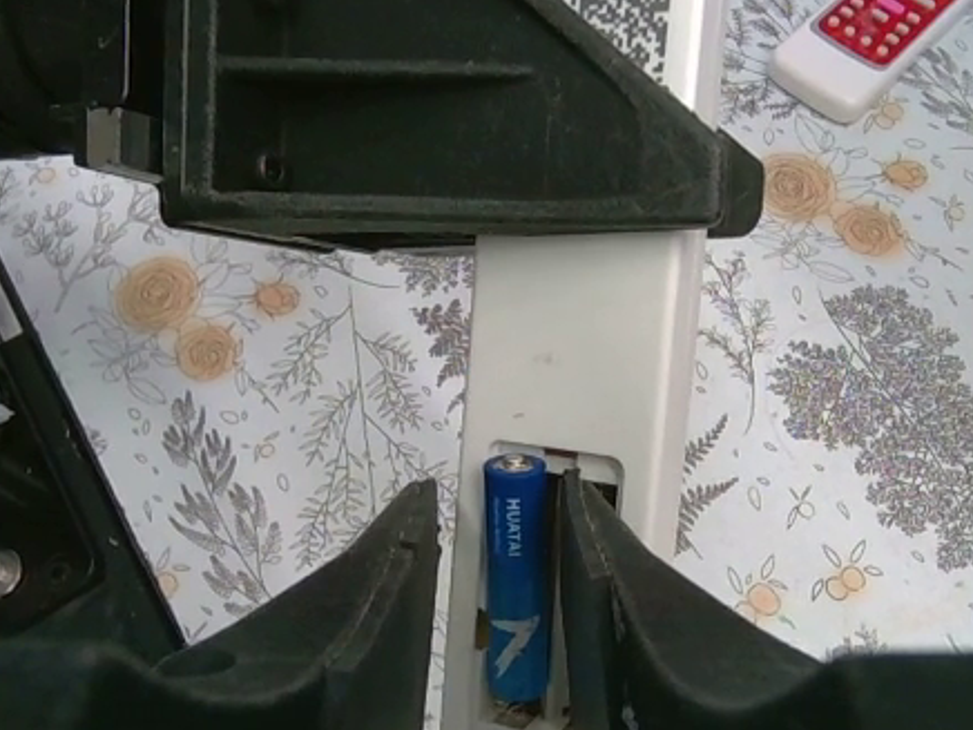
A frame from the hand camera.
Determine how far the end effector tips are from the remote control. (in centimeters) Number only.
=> 3.4
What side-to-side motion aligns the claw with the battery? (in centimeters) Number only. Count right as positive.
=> 0.3
